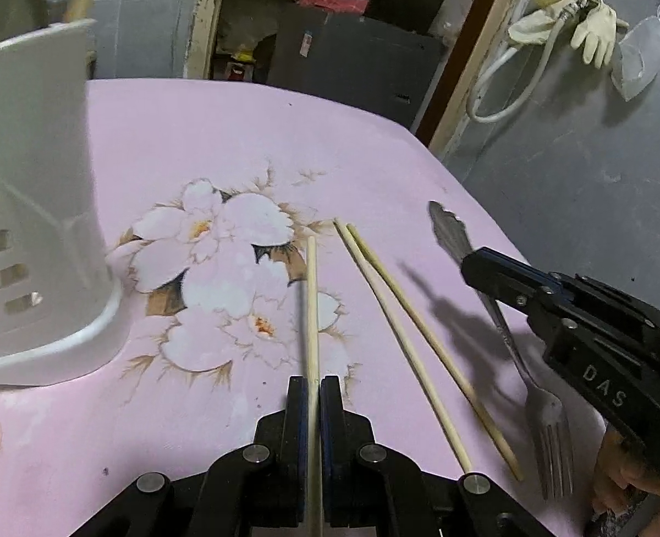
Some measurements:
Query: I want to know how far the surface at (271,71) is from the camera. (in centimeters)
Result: 132.7 centimeters
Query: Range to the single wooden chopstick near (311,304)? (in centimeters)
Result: 17.3 centimeters
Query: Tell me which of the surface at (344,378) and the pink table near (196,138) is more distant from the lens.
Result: The pink table near (196,138)
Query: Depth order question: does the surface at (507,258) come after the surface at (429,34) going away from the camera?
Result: No
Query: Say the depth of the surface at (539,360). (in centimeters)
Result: 19.8 centimeters
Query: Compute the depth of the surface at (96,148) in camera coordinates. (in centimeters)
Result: 21.8 centimeters
